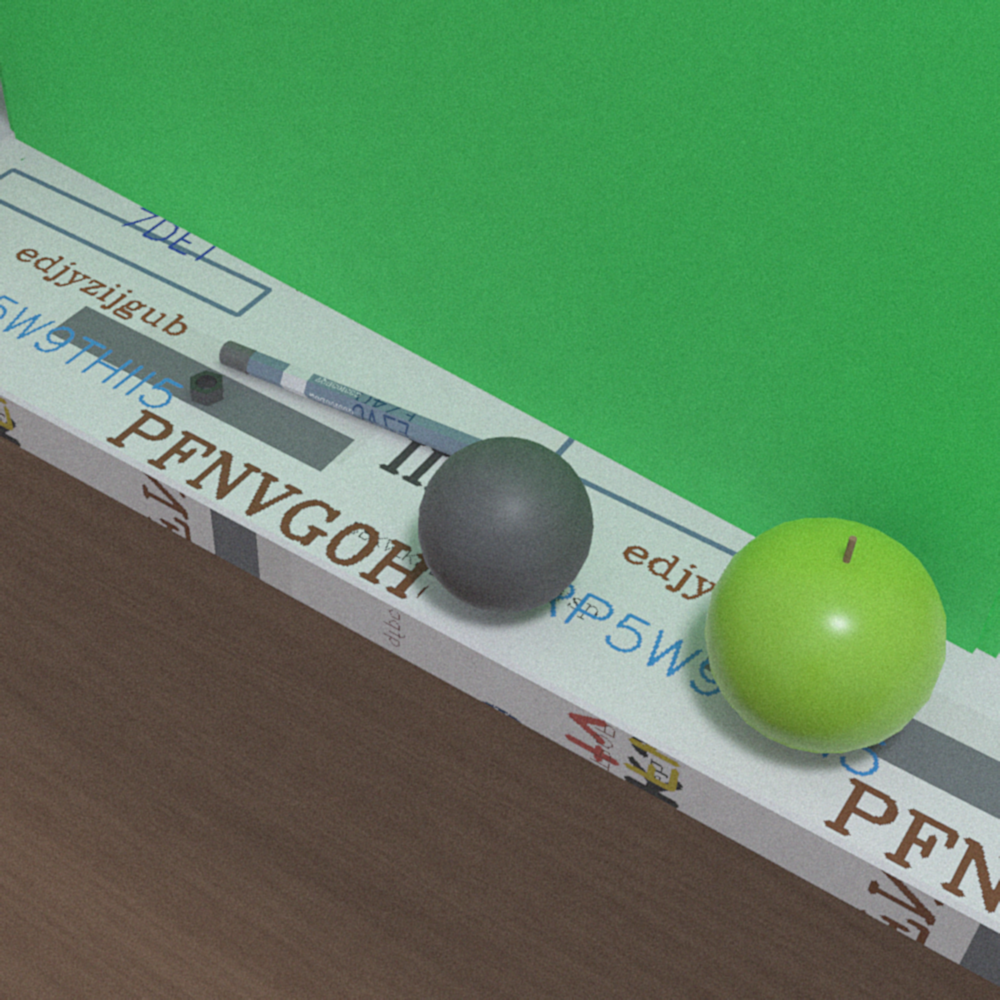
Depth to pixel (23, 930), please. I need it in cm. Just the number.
119.2
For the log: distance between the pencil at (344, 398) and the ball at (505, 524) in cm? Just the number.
13.2
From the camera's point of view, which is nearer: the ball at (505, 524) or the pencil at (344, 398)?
ball
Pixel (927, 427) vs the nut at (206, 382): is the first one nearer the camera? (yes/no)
Yes.
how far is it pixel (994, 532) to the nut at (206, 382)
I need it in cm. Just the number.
31.0
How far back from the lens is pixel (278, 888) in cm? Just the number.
122.7
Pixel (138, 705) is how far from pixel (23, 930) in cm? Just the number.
21.7
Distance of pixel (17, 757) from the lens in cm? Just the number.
129.9
